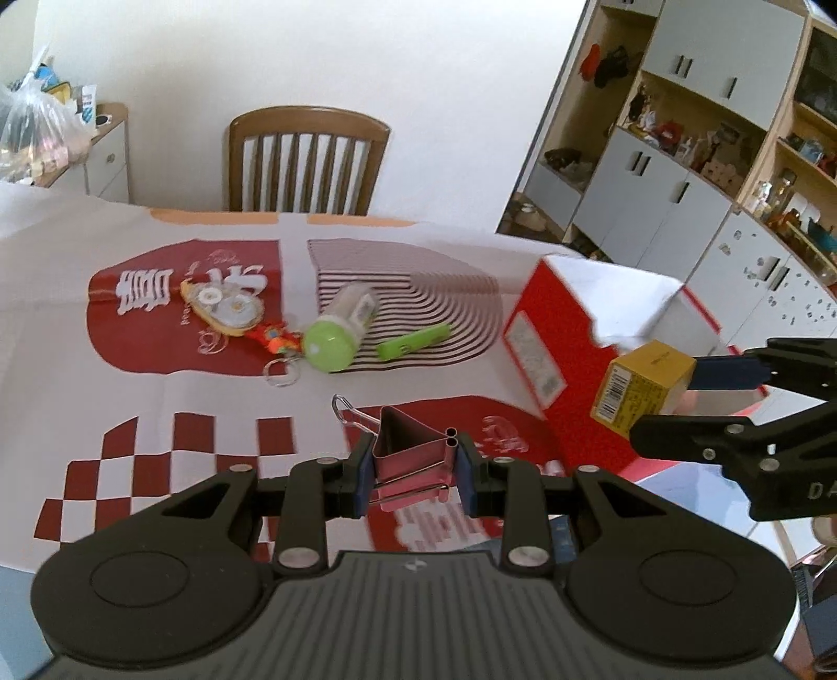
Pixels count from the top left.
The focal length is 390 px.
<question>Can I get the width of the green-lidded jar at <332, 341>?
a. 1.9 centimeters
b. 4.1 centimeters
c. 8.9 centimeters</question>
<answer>b.</answer>
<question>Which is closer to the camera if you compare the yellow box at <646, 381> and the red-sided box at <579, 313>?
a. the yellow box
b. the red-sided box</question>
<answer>a.</answer>
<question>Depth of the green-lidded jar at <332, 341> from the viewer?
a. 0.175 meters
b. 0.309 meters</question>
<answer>b.</answer>
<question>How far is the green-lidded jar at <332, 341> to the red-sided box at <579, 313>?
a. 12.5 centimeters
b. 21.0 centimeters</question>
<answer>b.</answer>
